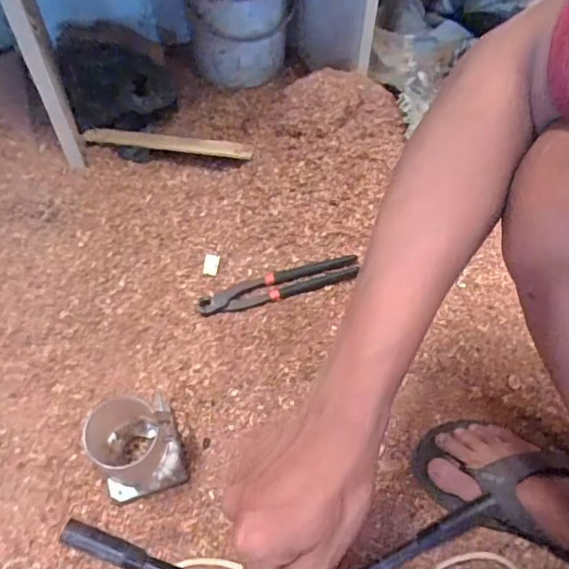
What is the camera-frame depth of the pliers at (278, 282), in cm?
68.5
